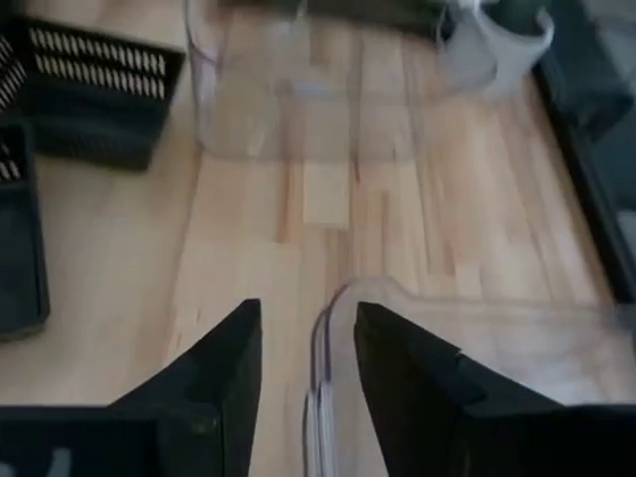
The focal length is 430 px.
Please give distance of pixel x=443, y=196 from pixel x=257, y=122. Give it in mm. A rough figure will do. 195 mm
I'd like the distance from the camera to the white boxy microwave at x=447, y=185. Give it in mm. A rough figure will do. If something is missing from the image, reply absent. absent
Where in the image do you see any basket, and how far from the camera (in mm)? If something is missing from the image, reply absent. x=534, y=347, 375 mm
